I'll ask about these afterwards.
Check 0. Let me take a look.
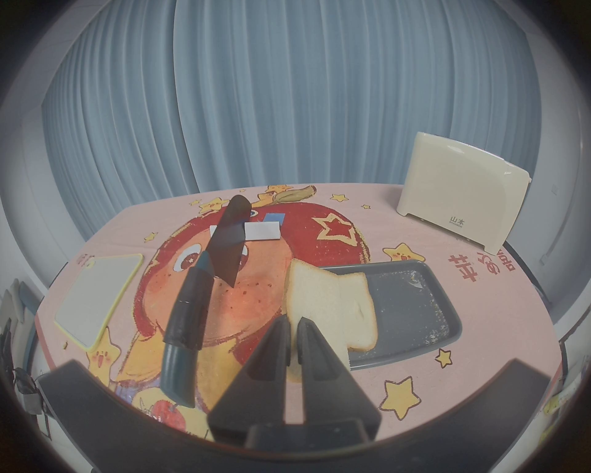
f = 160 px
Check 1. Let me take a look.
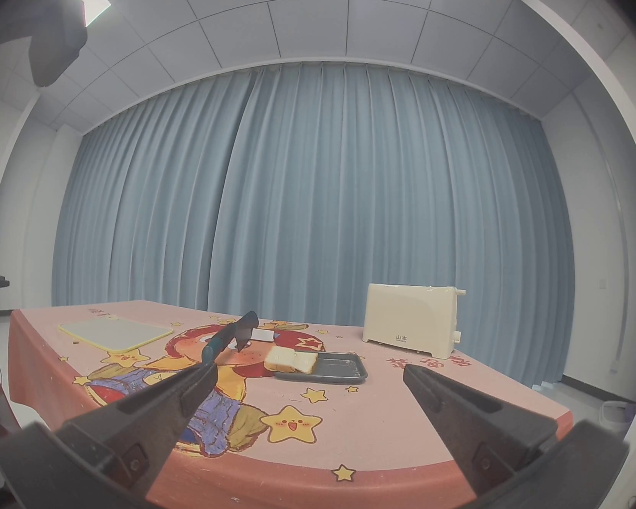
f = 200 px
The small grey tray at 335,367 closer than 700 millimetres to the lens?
yes

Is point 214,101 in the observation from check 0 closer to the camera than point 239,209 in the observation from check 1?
yes

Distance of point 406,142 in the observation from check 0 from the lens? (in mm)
727 millimetres

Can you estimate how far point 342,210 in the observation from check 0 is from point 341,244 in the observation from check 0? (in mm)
104 millimetres

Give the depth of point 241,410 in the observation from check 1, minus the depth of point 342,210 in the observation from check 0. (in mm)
-124 millimetres

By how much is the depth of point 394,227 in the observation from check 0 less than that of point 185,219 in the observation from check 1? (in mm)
1034 millimetres

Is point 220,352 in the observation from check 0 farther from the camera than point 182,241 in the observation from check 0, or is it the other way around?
point 182,241 in the observation from check 0

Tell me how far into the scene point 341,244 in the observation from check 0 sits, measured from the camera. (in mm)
230 millimetres

